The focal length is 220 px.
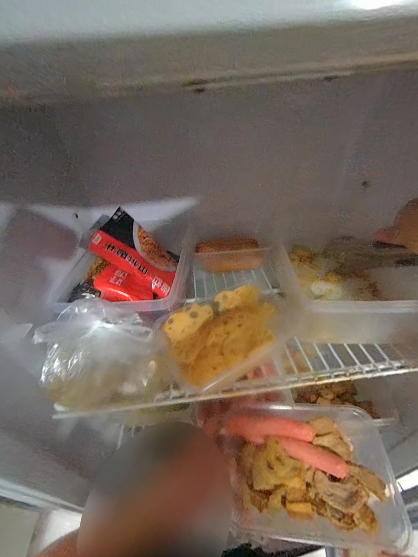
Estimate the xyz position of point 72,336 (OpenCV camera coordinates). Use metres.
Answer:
(-0.175, 0.075, 0.288)

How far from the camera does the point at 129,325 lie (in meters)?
0.30

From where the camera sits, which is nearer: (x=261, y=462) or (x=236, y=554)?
(x=261, y=462)

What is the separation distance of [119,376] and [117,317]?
0.08m

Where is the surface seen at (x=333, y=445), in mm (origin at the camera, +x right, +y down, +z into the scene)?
(151, 202, 272)

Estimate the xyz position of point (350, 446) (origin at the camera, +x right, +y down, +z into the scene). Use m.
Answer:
(0.167, 0.197, 0.263)

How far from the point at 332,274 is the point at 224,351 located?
0.957ft

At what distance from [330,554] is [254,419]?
3.555 ft

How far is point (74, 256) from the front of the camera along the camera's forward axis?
16.52 inches

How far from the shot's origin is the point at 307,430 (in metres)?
0.28

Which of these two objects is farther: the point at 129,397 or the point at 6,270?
the point at 6,270

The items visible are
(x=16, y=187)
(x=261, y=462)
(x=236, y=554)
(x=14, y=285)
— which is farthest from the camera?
(x=236, y=554)

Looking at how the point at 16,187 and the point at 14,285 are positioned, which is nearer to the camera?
the point at 16,187

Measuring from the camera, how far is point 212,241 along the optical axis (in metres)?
0.48

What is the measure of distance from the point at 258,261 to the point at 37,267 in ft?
1.30

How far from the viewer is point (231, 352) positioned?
0.27 metres

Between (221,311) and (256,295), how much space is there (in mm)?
63

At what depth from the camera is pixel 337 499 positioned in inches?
9.48

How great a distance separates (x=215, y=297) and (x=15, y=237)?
0.27m

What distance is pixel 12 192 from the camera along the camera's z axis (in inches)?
9.34

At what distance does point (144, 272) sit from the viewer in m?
0.35

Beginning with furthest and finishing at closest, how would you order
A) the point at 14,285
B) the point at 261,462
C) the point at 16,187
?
the point at 14,285 → the point at 261,462 → the point at 16,187

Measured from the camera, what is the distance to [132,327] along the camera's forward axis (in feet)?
0.98
